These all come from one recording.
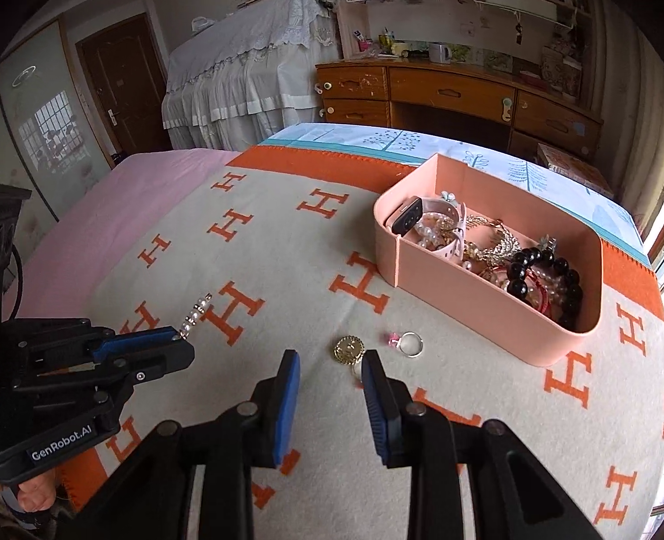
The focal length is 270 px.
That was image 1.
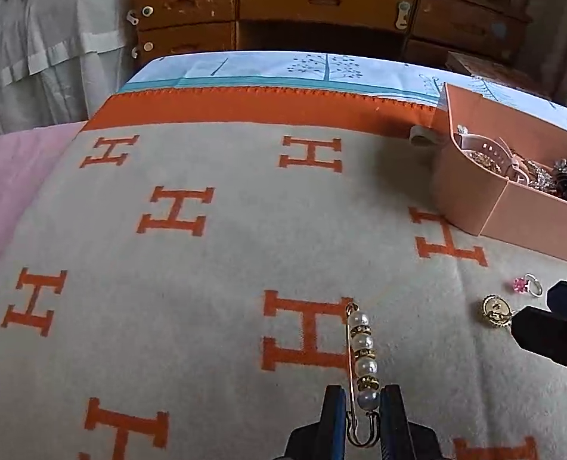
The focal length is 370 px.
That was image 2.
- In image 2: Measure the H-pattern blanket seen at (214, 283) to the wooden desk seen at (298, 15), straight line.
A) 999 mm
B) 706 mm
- A
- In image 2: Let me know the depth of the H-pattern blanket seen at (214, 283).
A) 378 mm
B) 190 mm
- B
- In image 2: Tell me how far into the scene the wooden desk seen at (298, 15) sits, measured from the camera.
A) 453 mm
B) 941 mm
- B
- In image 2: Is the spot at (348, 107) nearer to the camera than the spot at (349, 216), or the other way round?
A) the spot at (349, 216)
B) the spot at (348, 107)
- A
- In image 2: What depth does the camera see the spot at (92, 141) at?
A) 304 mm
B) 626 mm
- A
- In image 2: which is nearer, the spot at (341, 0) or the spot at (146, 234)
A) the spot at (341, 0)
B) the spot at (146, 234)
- B
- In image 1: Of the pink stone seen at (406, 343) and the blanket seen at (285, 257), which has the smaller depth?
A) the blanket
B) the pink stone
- B
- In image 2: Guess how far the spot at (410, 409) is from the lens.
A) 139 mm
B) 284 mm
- A
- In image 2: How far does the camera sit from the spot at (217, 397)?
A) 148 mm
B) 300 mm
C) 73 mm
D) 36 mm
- A
